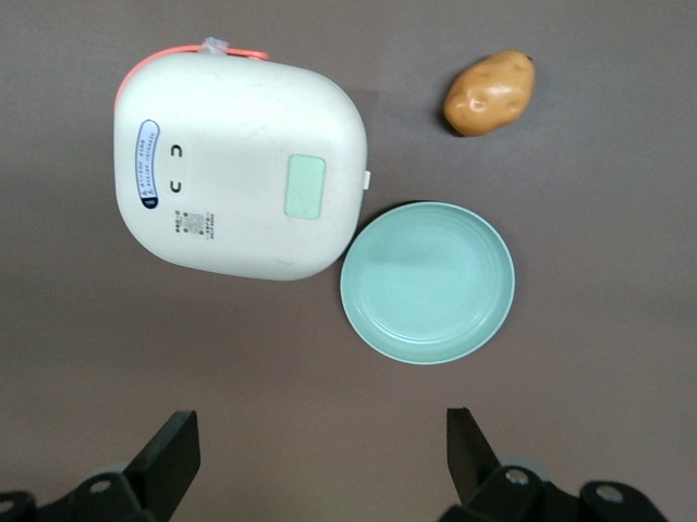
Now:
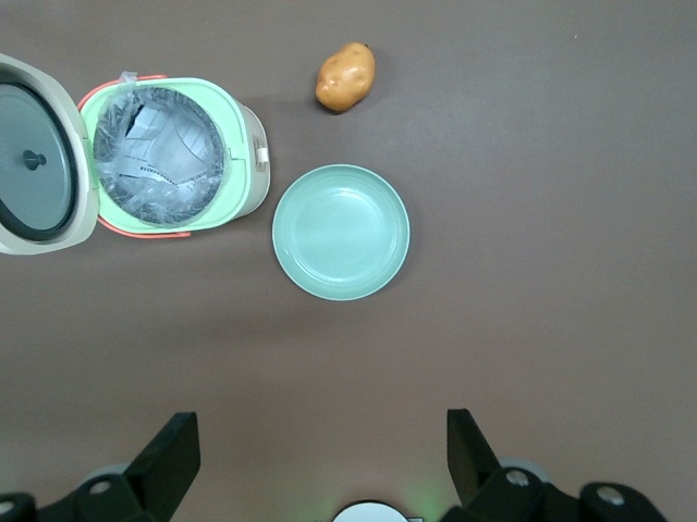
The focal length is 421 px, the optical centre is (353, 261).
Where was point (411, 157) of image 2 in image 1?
[536, 210]
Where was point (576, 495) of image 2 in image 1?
on the gripper
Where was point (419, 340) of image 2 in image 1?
[482, 420]
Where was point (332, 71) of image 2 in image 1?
[478, 85]
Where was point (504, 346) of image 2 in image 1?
[578, 447]
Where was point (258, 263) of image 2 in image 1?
[313, 295]
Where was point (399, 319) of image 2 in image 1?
[465, 392]
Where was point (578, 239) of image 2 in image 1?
out of view
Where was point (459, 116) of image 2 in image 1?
[612, 174]
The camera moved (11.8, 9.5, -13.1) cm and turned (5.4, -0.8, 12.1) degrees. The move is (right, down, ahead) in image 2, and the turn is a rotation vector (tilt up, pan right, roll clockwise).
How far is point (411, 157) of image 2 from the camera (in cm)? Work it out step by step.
Same point in image 1: (536, 210)
Lens distortion: small
Without the rotation = (536, 210) rotated by (-5.4, 0.8, -12.1) degrees = (530, 212)
Shift in x = 530 - 411 = 119 px
Pixels from centre = 530 - 353 = 177 px
Depth = (focal length · move right - pixels from centre · move ahead) / shift = (421 · 11.8 - 177 · (-13.1)) / 119 = (4967.8 - (-2318.7)) / 119 = 7286.5 / 119 = 61.2 cm
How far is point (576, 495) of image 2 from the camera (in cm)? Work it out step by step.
Same point in image 1: it moves with the camera, so can't triangulate
Estimated depth ≈ 69.8 cm
